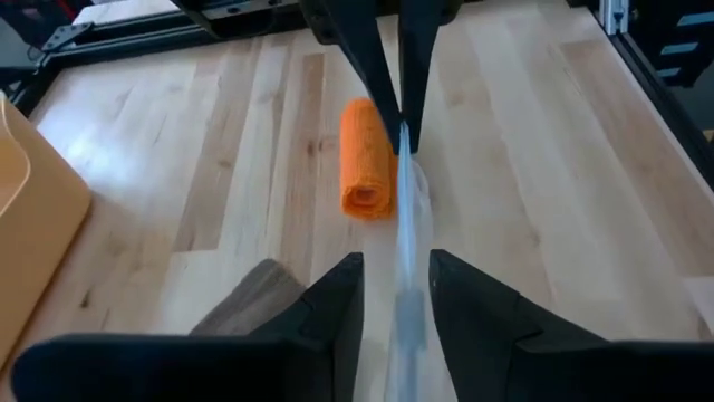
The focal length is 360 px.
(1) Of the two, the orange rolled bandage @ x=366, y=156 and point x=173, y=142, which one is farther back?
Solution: point x=173, y=142
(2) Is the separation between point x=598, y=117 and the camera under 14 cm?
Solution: No.
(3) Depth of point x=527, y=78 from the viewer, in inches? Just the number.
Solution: 14.7
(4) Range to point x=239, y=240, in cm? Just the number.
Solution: 32.0
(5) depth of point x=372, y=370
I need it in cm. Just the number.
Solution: 24.6
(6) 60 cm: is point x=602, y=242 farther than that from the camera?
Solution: No.
